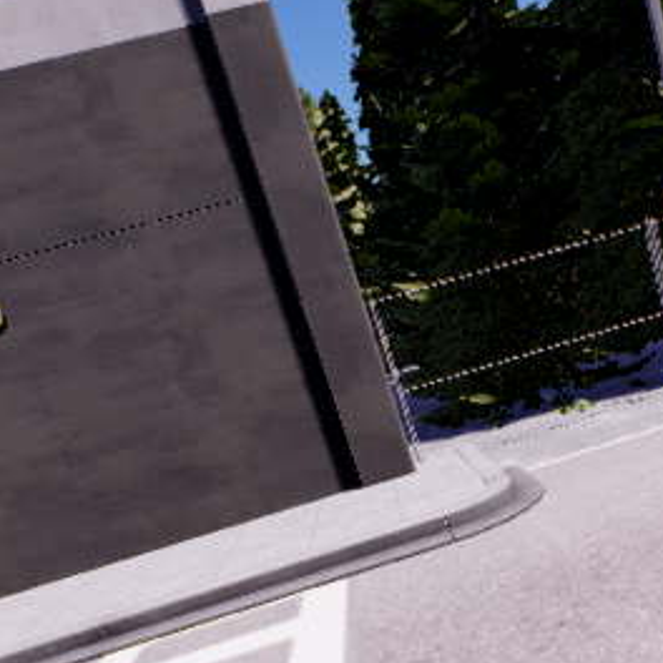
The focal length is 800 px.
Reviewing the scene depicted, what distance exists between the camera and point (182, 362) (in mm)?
13827

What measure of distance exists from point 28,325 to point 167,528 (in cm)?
375

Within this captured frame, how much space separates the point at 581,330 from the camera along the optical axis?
17435 millimetres

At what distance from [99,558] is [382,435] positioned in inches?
200

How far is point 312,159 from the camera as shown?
44.6 ft

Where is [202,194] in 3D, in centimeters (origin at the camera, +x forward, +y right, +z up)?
(1387, -184, 196)

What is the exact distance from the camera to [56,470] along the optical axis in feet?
45.5

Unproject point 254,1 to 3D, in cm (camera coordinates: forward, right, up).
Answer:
(1366, -93, 471)

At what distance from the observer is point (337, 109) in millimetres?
58581

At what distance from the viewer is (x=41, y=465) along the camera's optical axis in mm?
13870

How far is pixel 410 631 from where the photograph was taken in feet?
22.6

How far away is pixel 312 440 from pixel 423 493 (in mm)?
2801

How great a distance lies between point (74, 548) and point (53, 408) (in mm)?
2294

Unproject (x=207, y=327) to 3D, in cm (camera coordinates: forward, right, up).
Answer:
(1382, -186, -8)

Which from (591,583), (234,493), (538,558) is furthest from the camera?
(234,493)

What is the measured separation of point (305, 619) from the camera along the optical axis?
8.28 m

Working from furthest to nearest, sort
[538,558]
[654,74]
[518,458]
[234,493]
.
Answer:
[654,74], [234,493], [518,458], [538,558]

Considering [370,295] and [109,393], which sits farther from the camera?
[370,295]

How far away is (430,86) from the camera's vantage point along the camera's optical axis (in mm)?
19309

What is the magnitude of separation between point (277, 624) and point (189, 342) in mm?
6295

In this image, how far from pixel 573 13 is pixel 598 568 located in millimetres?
12869

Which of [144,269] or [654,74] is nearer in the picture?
[144,269]
